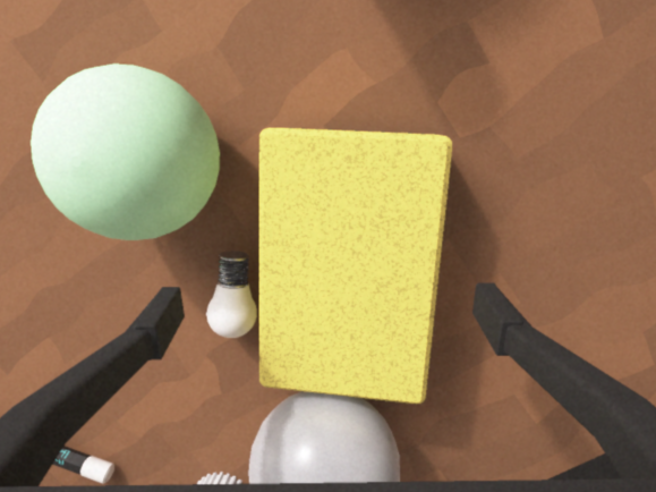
How far from the sponge seen at (350, 260) is the bulb seen at (232, 297)?
Answer: About 62 millimeters apart.
Now find how far the ball seen at (324, 442) is from the pencil seen at (65, 459).
Answer: Somewhere around 169 millimeters.
Can you tell how far the ball seen at (324, 442) is from the camera?
Answer: Maybe 177 millimeters.
Tell me how far into the scene the spot at (495, 27) sits, measured from the camera.
Answer: Around 180 millimeters.
So is the bulb seen at (232, 297) further from the camera than 100 millimeters, would you say? Reply YES or NO.
Answer: YES
What's the depth of the pencil seen at (65, 459) in this frame?
Answer: 254 millimeters from the camera.
Find the distance between the spot at (26, 172) and the spot at (418, 276).
Answer: approx 195 millimeters
I need the actual distance from the spot at (479, 138) to the spot at (328, 347), not the on-screen one.
Answer: Estimated: 108 millimeters.
